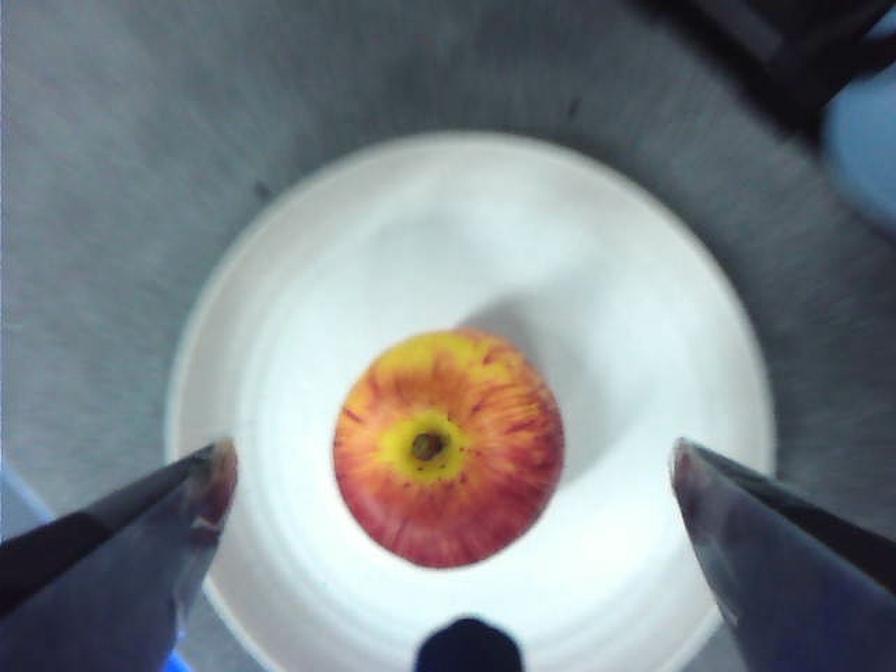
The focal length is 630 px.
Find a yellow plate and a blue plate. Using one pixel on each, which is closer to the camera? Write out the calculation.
Yellow plate: pixel (310, 280), depth: about 24.0 cm
Blue plate: pixel (860, 139), depth: about 20.6 cm
Depths: 20.6 < 24.0
Answer: blue plate
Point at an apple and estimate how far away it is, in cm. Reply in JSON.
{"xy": [448, 447], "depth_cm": 16.8}
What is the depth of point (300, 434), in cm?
23.8
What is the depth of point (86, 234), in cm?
25.0
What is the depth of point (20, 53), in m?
0.254
